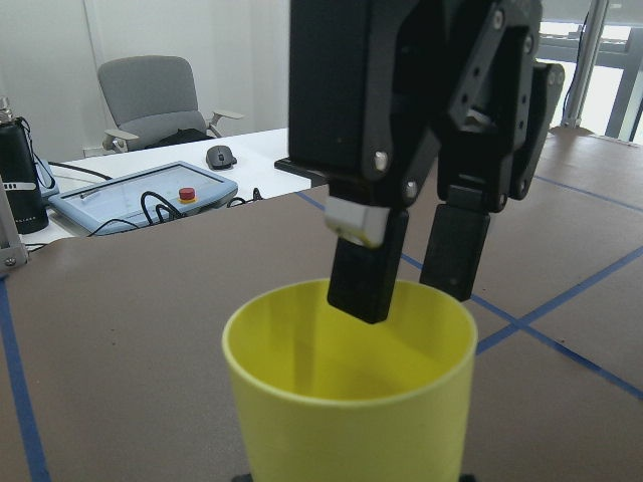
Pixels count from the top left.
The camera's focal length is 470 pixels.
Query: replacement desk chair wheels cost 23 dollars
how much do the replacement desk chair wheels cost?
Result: they cost 23 dollars.
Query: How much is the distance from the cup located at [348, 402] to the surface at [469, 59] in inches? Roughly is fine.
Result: 4
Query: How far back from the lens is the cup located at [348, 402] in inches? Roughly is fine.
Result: 4
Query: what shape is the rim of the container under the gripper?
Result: round, like a circle
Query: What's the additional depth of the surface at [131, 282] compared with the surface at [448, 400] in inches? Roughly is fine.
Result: 15
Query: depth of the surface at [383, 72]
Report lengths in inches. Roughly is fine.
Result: 5
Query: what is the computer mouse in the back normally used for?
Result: it's used to move the pointer and click on things on a computer.
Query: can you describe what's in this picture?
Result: a black robot gripper reaches into a yellow cup above a brown table marked with blue lines, with an office chair and a computer mouse in the background.
